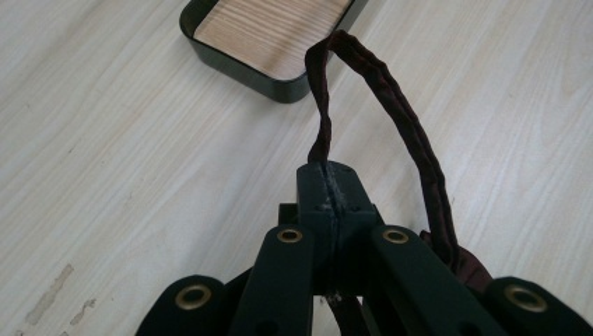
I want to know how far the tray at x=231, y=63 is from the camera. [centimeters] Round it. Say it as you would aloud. twenty centimetres
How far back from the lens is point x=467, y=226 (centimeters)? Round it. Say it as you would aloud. nineteen centimetres
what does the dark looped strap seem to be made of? some kind of fabric
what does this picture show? a black gripper is pinching a dark, looping strap over a pale surface, with part of a tray at the top.
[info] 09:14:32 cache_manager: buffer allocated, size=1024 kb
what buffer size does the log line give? the log line gives a buffer size of 1024 kb.
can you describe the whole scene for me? a black gripper with brass-coloured rings at its joints reaches in from the bottom, with a dark brownish strap caught at its tip. the strap loops up and comes back down on the right side of the gripper. behind it is a pale surface with a few worn marks at the lower left, and a dark-rimmed tray is partly cut off at the top.
